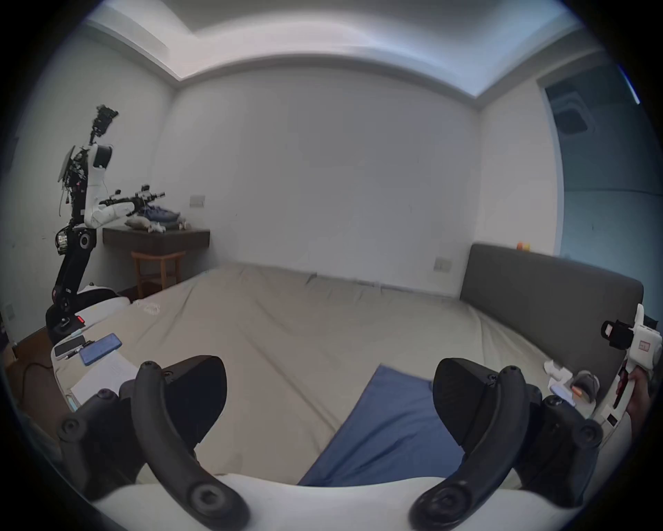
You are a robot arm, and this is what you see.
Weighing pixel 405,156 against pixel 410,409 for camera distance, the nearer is pixel 410,409.
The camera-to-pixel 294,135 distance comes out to 1.31 metres.
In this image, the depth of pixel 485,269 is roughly 1.21 metres.
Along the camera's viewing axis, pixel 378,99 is 1.23 metres out.
